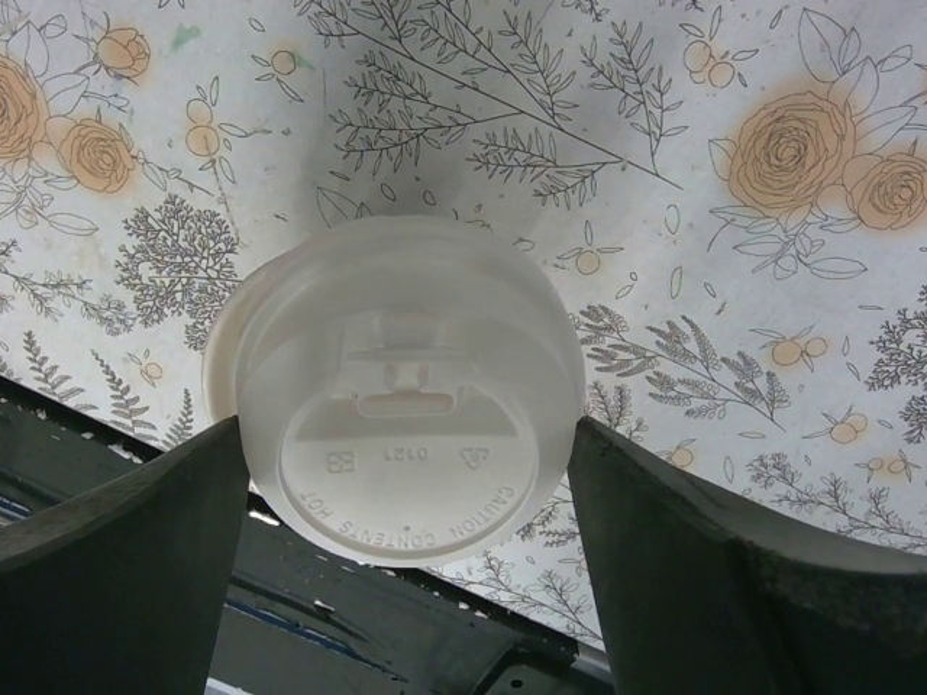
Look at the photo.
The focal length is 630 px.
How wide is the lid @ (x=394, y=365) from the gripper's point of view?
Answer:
8.1 centimeters
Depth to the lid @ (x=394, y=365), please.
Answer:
It's 13.0 centimeters away.
